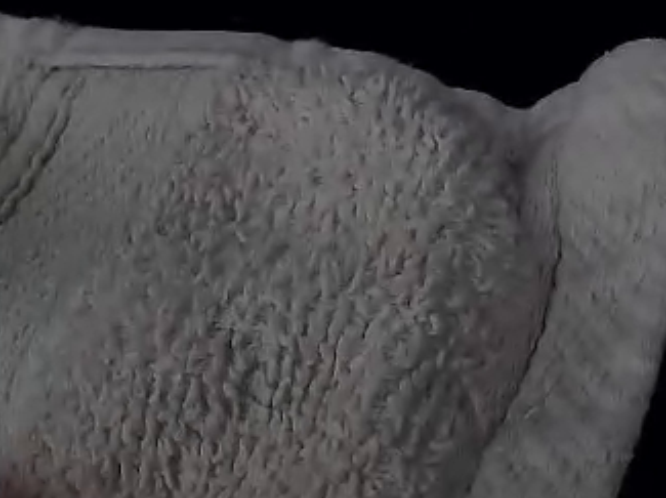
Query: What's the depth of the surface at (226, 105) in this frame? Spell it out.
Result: One hundred forty-three millimetres.
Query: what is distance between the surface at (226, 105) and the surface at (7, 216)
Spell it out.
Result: Thirty-two millimetres.
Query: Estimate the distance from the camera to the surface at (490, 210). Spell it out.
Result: One hundred twenty-six millimetres.
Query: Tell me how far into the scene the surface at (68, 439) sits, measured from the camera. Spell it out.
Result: One hundred twenty-seven millimetres.
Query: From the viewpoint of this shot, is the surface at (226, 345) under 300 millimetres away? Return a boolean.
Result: True
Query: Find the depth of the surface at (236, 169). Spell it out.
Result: One hundred thirty-nine millimetres.
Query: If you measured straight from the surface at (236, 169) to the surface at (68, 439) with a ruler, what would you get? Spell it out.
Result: Thirty-nine millimetres.
